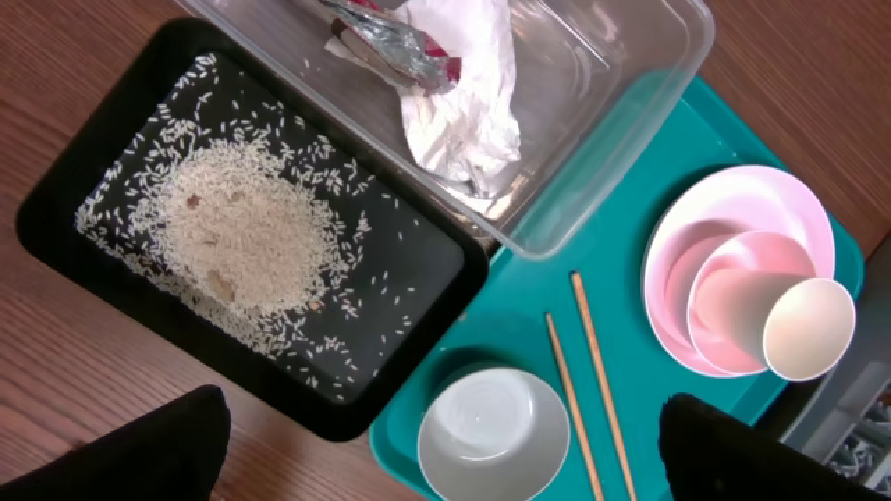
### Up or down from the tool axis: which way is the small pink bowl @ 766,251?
down

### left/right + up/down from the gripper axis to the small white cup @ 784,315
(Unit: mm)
240 mm to the right, 108 mm down

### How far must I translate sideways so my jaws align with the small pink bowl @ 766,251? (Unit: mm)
262 mm to the right

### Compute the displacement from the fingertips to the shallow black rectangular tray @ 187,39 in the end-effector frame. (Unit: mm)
181 mm to the left, 68 mm up, 274 mm forward

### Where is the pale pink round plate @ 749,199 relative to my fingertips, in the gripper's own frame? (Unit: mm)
264 mm to the right, 59 mm down, 302 mm forward

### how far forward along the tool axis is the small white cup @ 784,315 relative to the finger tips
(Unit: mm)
approx. 195 mm

